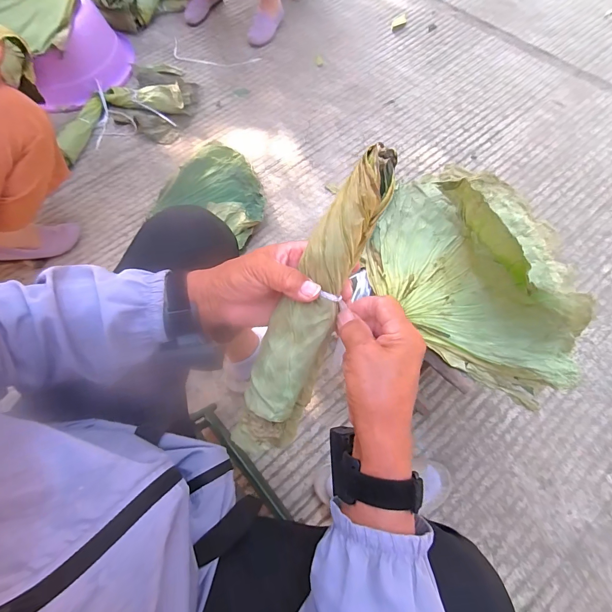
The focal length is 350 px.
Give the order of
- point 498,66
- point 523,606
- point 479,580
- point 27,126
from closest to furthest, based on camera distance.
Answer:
1. point 479,580
2. point 523,606
3. point 27,126
4. point 498,66

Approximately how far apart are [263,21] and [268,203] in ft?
2.666

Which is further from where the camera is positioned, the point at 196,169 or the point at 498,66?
the point at 498,66

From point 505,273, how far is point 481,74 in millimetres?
1066

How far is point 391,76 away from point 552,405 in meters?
1.151

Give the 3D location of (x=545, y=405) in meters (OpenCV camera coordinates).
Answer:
(0.548, 0.228, 0.794)

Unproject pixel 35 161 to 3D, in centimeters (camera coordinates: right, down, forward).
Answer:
(-58.3, -31.1, 74.9)

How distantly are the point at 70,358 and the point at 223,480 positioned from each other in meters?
0.222

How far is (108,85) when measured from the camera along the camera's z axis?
3.865 ft

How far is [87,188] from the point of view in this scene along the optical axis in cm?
108.5

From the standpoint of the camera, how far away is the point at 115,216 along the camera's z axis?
3.466ft

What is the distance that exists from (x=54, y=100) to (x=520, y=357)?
1.525 m

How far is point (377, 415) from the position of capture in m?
0.287

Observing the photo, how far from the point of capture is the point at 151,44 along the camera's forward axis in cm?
129.1

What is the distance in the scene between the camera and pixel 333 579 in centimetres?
26.1

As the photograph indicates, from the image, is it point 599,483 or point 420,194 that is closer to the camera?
point 420,194

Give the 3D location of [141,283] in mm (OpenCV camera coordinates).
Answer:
(-169, -23, 356)

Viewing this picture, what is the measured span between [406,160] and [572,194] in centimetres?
47.9

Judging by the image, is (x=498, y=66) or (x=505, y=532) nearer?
(x=505, y=532)

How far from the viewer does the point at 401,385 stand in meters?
0.288

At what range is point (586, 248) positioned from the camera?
3.063ft

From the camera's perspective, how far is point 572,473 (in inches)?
28.95

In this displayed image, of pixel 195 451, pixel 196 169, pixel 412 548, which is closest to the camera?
pixel 412 548
